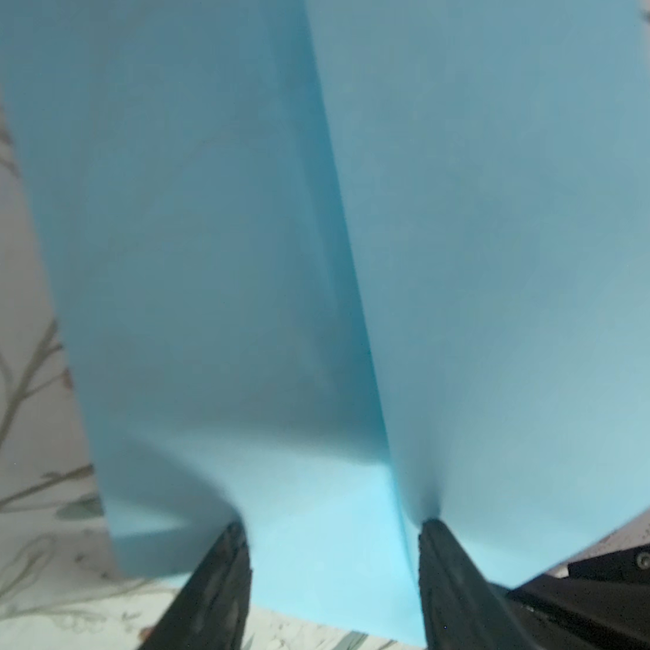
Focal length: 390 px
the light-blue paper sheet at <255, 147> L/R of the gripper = left
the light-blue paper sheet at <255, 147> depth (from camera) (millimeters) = 65
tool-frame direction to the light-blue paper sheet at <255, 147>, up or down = up
